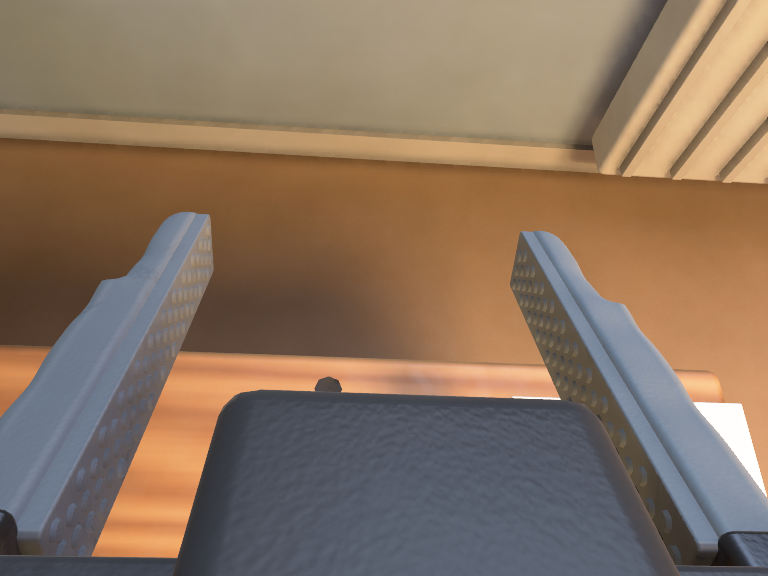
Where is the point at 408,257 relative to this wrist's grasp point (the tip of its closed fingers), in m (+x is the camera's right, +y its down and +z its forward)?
(0.066, -0.066, 1.393)

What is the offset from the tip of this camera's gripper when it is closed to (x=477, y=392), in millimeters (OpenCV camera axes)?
(98, 114, 456)

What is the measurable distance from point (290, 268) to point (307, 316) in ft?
0.45

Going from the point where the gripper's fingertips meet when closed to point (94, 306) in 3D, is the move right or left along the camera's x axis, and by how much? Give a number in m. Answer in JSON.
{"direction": "left", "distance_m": 0.050}

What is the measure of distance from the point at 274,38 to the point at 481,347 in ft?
2.74

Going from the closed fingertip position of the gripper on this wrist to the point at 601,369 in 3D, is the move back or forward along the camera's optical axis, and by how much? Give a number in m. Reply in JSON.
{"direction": "back", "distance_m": 0.055}

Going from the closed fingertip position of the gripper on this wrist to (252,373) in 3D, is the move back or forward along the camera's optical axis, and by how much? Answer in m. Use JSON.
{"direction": "forward", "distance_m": 0.445}

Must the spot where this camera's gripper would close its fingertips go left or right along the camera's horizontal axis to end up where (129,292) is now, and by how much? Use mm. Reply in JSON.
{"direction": "left", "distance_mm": 45}

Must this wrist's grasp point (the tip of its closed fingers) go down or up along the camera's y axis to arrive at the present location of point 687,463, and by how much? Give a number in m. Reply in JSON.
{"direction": "down", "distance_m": 0.036}

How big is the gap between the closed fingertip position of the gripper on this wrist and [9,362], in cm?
56.2

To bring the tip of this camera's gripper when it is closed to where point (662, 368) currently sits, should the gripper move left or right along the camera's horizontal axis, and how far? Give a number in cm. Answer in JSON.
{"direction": "right", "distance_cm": 5.5}

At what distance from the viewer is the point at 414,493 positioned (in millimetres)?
42

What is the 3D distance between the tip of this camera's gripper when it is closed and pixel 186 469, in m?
0.47

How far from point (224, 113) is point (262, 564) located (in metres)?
1.65

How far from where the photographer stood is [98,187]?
5.189 feet

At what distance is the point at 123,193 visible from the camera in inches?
62.19

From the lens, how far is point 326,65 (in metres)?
1.44

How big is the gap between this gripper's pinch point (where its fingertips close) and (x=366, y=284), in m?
1.35

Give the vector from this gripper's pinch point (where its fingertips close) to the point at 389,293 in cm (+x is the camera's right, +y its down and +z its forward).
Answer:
(1.8, 2.3, 134.0)

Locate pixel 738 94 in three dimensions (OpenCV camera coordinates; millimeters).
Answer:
(698, -381, 1230)
